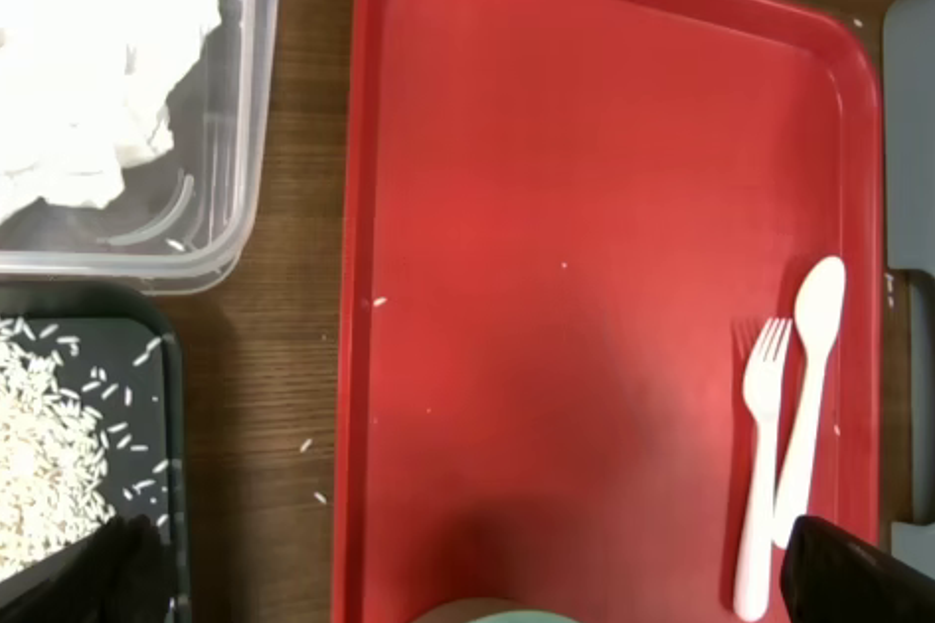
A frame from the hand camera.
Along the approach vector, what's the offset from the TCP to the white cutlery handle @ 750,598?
Along where the gripper points, the separation between its tips and the white cutlery handle @ 750,598 is 16.3 cm.

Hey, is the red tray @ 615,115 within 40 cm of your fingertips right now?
yes

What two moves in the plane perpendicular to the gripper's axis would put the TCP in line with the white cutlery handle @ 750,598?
Aligning the claw with the white cutlery handle @ 750,598 in the gripper frame takes 14.2 cm right and 20.1 cm down.

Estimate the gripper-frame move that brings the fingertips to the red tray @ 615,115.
In the end effector's own frame, reaching the red tray @ 615,115 takes a move of 6.8 cm right, 2.5 cm up and 25.8 cm forward.

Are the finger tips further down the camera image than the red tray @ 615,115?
Yes.

